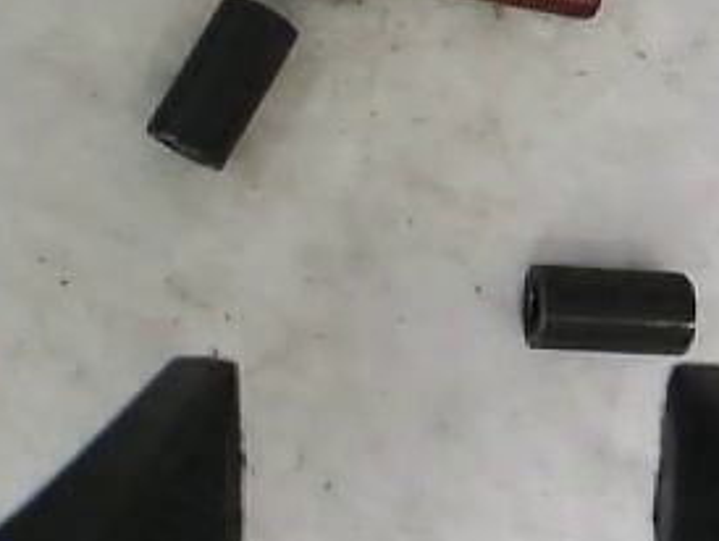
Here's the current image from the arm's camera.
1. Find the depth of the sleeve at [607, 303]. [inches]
Close to 10.5 inches.
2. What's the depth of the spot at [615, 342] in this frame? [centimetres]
Its depth is about 27.0 centimetres.
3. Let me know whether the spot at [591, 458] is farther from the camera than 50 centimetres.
No.
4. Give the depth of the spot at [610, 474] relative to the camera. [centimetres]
It's 28.3 centimetres away.
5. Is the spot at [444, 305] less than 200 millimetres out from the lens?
No.
